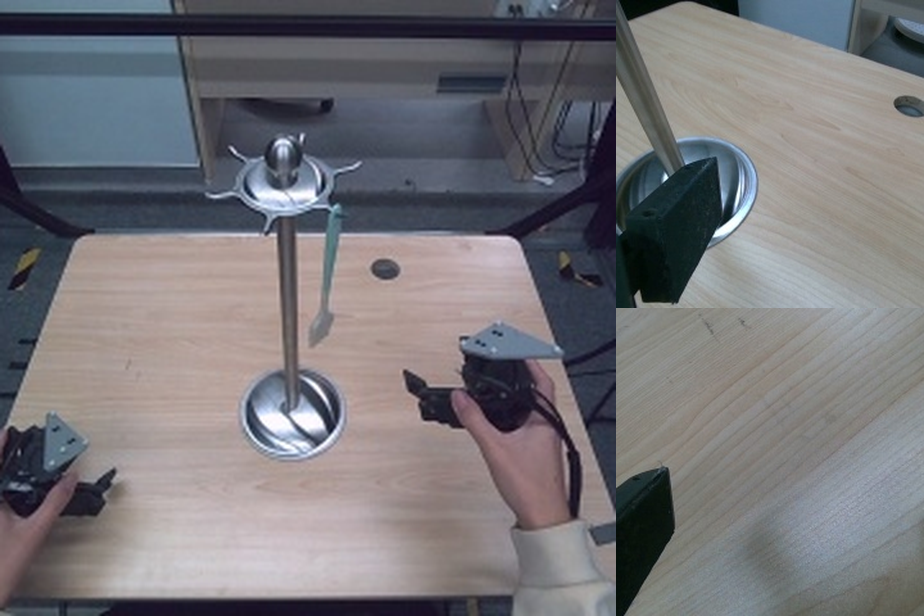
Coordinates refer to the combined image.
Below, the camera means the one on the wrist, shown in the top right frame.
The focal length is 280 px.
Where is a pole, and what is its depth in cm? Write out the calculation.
Pixel: (630, 77)
Endpoints: (623, 88), (649, 76)
Size in the image = sqrt((649 - 623)^2 + (88 - 76)^2) = 29 px
Physical size: about 1.8 cm
Depth = focal length * physical size / size in the image = 280 * 1.8 / 29 = 17.4 cm
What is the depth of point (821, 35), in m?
1.590
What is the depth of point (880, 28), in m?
1.891
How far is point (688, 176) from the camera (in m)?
0.081
